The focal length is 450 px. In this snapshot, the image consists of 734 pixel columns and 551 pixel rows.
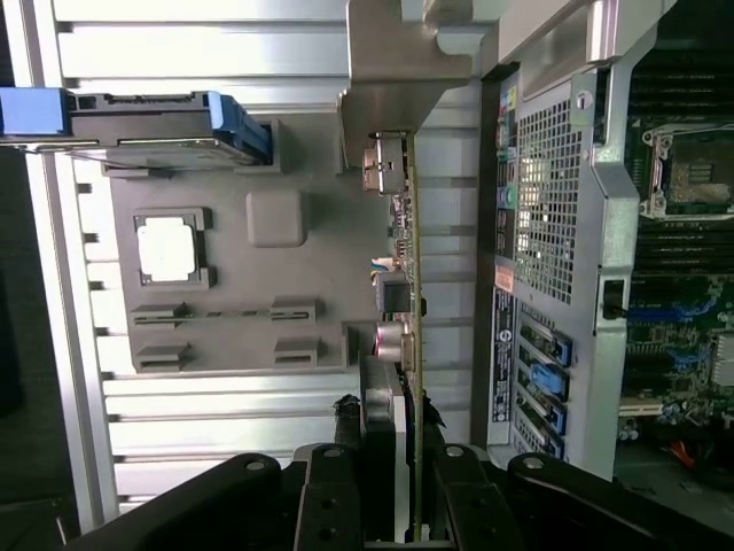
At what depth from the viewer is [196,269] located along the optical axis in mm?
358

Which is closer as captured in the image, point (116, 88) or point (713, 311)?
point (116, 88)

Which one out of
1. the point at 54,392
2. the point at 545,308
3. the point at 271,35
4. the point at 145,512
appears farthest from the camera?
the point at 54,392

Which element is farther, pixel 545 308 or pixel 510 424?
pixel 510 424

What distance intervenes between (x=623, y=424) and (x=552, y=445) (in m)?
0.174

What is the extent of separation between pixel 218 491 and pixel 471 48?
0.365 meters

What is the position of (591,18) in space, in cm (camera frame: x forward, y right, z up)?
(20.6, 10.4, 12.1)

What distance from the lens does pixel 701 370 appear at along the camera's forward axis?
389 mm

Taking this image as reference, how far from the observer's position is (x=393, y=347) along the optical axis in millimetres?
137

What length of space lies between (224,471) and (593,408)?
0.199 metres

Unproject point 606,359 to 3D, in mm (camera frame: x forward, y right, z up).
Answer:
(224, 120, -39)

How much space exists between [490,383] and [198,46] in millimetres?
361

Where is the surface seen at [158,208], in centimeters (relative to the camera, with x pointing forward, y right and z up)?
(35.2, -16.2, 5.7)

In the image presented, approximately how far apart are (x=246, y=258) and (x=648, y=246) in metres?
0.329

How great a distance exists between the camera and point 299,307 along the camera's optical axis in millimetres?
355

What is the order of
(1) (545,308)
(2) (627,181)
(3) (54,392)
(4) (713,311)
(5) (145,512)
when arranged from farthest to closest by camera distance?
(3) (54,392) > (4) (713,311) > (1) (545,308) > (2) (627,181) > (5) (145,512)

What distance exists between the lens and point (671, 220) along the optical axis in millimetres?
364

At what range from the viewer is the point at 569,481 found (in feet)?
0.307

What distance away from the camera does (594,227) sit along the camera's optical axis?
0.718 ft

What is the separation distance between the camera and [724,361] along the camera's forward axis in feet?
1.260

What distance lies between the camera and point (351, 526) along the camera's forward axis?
0.076 meters

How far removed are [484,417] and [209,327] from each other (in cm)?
24.8

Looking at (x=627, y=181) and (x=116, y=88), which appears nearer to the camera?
(x=627, y=181)
